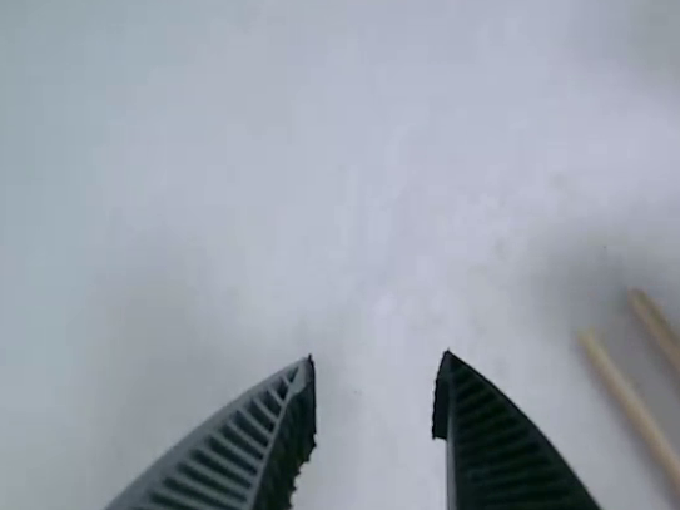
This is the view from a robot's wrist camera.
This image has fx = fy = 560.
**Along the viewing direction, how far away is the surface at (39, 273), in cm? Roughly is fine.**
Estimated at 26 centimeters.

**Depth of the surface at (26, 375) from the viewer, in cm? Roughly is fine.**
Its depth is about 23 centimeters.

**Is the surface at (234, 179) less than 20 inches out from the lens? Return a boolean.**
true

